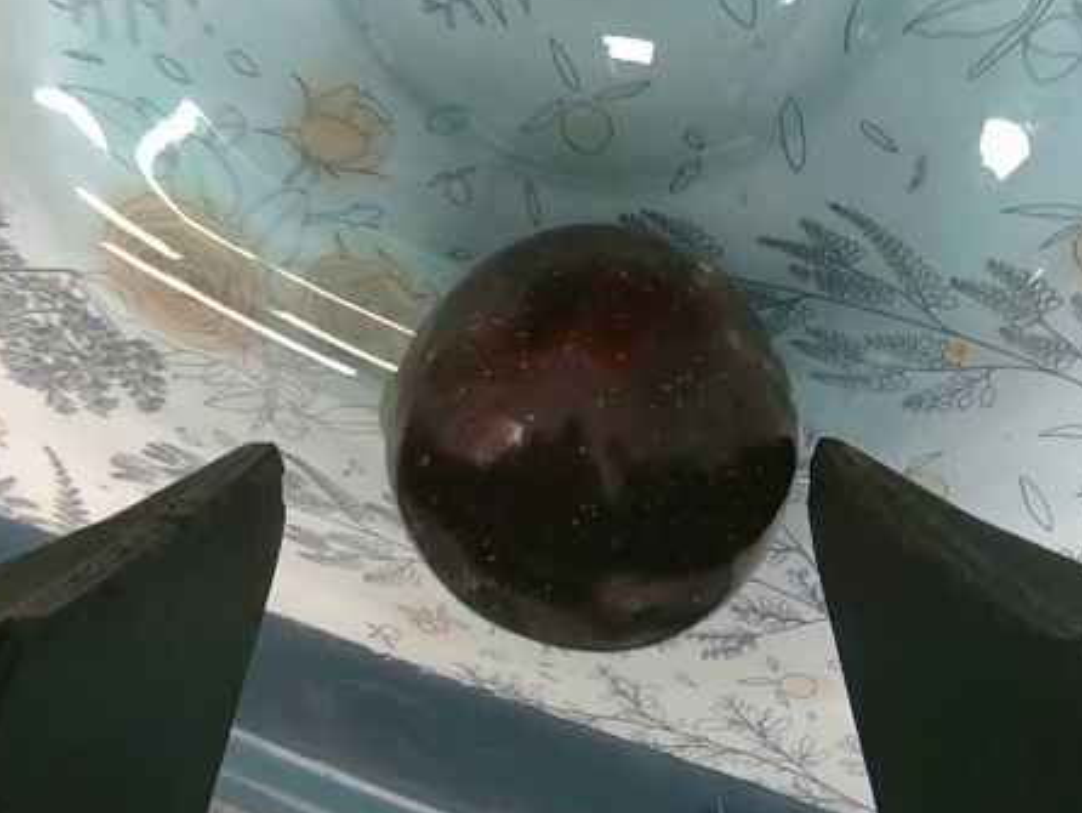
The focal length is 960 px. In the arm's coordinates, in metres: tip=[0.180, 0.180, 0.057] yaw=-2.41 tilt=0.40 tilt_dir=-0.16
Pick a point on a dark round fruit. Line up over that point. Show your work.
Dark round fruit: pixel (588, 416)
Where the gripper would land: (545, 463)
Gap right in the picture ≈ 0.008 m
Gap up in the picture ≈ 0.013 m
Picture right, in the arm's axes = (cos(yaw), sin(yaw)) = (cos(-2.41), sin(-2.41)) = (-0.744, -0.668)
Picture up, in the arm's axes = (-sin(yaw), cos(yaw)) = (0.668, -0.744)
Move = gap right × picture right + gap up × picture up = 0.008 × (-0.744, -0.668) + 0.013 × (0.668, -0.744) = (0.003, -0.015) m
New position = tip + move = (0.180, 0.180) + (0.003, -0.015) = (0.183, 0.165) m
Distance to move = √(0.003² + (-0.015)²) = 0.015 m
Already lined up (within 0.02 m)? 0.015 < 0.02, so yes
